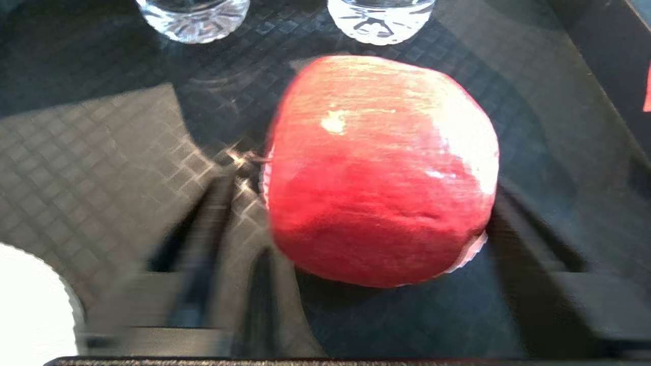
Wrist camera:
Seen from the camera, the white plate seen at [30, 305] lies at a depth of 123 mm.
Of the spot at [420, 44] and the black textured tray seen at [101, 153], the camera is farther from the spot at [420, 44].
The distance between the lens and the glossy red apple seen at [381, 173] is 86 mm.
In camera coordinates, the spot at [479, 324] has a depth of 132 mm.
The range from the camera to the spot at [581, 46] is 203 mm.
